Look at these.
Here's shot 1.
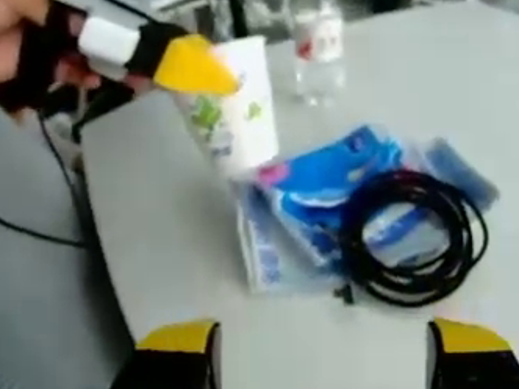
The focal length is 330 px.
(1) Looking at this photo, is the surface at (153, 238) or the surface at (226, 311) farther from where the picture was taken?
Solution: the surface at (153, 238)
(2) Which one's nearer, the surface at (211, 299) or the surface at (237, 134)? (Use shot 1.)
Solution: the surface at (237, 134)
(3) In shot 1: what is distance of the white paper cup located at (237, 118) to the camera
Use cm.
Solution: 19.8 cm
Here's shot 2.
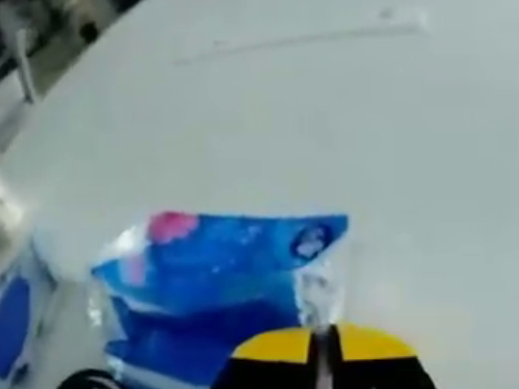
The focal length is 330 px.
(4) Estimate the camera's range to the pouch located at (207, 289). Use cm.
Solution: 15.3 cm
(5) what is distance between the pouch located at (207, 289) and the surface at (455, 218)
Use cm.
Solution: 12.6 cm
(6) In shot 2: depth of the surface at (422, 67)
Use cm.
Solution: 21.5 cm
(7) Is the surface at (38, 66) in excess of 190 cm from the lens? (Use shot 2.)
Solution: yes
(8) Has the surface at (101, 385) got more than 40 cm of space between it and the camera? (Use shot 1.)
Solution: no
